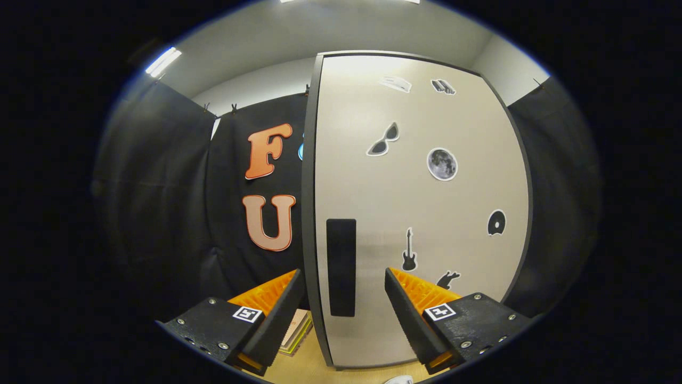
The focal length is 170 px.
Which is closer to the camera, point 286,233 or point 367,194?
point 367,194

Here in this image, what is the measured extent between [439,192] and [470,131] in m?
0.126

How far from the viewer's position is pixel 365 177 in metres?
0.196

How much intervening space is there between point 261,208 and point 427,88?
2.644ft

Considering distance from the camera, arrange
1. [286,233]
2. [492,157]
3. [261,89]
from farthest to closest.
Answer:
[261,89], [286,233], [492,157]

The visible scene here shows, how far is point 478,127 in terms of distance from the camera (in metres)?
0.188

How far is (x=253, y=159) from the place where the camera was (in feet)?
2.640

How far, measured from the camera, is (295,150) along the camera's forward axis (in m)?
0.777

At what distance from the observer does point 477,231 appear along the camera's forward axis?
7.12 inches

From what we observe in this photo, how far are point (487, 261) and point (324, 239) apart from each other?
238 millimetres

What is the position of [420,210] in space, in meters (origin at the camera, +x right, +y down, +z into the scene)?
(0.088, 0.015, 0.190)

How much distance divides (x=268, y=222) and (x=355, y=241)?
0.668 metres

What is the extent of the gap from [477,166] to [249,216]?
88.2cm

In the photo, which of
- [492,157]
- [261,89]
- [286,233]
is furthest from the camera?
[261,89]

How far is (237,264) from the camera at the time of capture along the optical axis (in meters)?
0.747

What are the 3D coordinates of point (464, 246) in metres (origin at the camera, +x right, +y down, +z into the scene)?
(0.155, 0.070, 0.182)

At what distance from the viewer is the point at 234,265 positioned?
2.443 ft

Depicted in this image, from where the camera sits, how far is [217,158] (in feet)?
2.708

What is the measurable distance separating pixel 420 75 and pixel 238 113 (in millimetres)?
1167

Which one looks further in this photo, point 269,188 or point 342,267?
point 269,188

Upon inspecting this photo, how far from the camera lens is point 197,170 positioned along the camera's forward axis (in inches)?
29.74

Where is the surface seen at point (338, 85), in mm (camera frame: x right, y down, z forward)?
(-11, -197, 210)

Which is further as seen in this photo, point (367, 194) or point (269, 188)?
point (269, 188)
